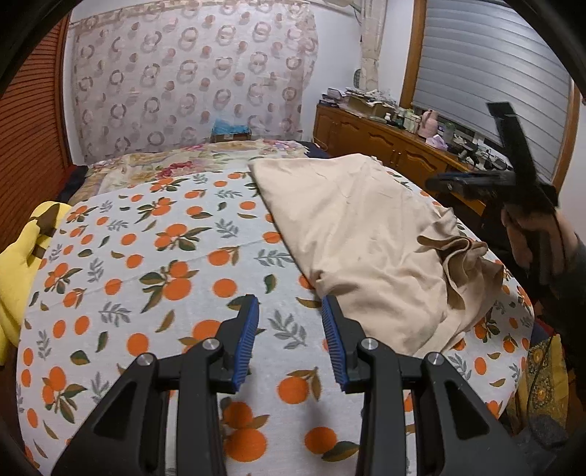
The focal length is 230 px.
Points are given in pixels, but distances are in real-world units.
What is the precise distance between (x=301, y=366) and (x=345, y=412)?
48 mm

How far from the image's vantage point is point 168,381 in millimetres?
61

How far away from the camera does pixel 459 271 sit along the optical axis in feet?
0.638

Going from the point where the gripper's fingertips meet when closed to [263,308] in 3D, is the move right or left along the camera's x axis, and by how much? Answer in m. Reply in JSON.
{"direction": "left", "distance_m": 0.022}

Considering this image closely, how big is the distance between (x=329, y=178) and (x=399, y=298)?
0.845ft

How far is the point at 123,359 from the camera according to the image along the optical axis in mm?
119

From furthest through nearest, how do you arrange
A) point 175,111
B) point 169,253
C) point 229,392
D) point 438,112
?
point 175,111 > point 438,112 > point 169,253 > point 229,392

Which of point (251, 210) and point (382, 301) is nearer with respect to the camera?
point (382, 301)

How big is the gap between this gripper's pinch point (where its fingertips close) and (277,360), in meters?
0.053

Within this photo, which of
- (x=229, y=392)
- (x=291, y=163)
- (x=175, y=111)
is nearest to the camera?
(x=229, y=392)

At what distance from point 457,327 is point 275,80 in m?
2.170

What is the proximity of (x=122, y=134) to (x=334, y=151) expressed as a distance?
6.422ft

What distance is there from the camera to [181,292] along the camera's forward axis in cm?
17.9

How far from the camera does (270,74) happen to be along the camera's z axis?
159.8cm

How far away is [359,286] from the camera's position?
0.542 ft

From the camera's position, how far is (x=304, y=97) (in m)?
1.885

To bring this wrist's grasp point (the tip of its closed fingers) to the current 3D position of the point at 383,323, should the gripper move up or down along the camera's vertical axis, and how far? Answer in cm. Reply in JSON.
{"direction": "down", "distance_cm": 2.5}

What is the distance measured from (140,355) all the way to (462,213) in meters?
1.460

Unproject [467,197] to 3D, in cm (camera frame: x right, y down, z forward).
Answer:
(19.3, -5.0, 18.6)

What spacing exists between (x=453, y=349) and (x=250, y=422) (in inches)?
7.43

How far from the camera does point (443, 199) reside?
1133 millimetres

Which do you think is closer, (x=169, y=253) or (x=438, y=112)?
(x=169, y=253)

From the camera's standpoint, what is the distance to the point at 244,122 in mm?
1817

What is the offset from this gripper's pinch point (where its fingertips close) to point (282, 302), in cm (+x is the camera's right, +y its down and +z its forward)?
(-0.7, 1.5, 5.6)

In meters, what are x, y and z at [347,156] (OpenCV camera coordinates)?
(0.111, -0.169, 0.408)

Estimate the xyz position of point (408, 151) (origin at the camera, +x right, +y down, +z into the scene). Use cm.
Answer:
(76.7, -59.6, 123.8)

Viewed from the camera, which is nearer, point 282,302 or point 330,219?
point 282,302
